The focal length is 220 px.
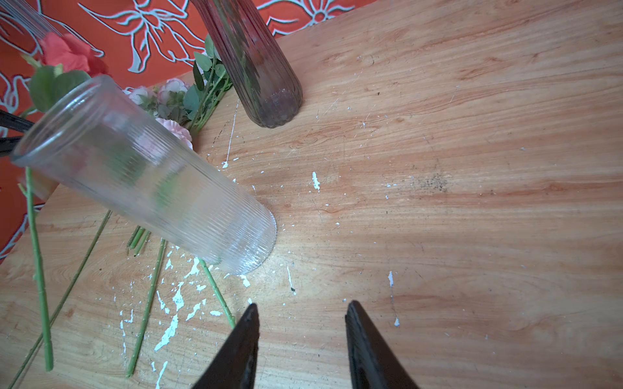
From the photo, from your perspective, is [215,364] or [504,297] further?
[504,297]

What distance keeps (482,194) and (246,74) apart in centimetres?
31.7

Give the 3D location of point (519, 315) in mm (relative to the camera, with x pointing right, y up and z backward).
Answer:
(162, -90, -164)

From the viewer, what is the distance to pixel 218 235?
20.3cm

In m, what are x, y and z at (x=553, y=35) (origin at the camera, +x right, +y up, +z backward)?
(0.310, 0.178, -0.272)

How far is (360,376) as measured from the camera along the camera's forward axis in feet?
0.258

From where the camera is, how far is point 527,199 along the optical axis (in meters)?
0.198

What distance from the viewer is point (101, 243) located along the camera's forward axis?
392 mm

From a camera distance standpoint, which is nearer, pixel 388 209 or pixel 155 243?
pixel 388 209

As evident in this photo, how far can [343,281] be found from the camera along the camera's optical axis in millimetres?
219

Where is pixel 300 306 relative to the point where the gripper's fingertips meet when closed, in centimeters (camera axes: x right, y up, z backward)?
(-0.3, -6.3, -12.8)

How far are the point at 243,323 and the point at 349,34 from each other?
50.4cm

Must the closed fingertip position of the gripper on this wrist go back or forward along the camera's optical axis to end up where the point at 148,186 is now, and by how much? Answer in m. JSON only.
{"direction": "forward", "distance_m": 0.058}

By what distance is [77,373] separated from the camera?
0.906ft

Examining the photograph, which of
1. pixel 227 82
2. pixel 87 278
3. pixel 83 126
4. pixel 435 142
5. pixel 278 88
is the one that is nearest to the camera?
pixel 83 126

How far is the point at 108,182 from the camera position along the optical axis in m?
0.136

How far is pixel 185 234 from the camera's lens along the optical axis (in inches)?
7.34

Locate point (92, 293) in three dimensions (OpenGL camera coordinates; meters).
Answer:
(-0.327, -0.154, -0.338)

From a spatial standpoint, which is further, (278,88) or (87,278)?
(87,278)

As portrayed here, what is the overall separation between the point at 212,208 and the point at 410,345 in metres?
0.197

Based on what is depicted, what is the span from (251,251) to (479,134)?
28.1cm

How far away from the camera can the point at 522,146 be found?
0.727ft

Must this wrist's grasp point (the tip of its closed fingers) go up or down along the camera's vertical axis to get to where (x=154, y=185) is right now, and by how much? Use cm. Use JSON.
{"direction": "up", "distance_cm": 5.2}

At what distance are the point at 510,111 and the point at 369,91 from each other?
0.172 meters

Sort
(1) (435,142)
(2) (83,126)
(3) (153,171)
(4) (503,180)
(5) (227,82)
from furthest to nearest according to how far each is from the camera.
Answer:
(5) (227,82), (1) (435,142), (4) (503,180), (3) (153,171), (2) (83,126)

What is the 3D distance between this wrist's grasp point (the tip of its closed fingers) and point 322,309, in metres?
0.135

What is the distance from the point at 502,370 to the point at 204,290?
0.288 m
